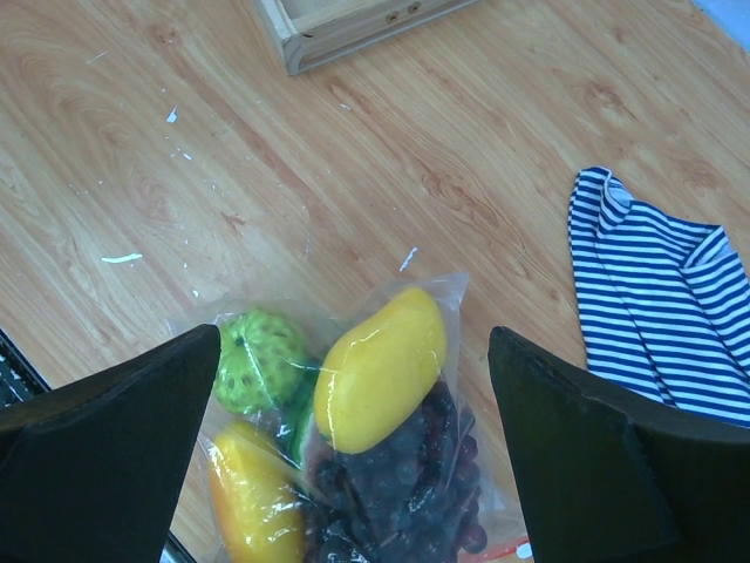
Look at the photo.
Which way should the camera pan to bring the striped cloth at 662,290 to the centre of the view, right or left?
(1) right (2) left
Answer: 1
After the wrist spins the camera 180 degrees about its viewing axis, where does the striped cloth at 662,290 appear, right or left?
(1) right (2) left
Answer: 2
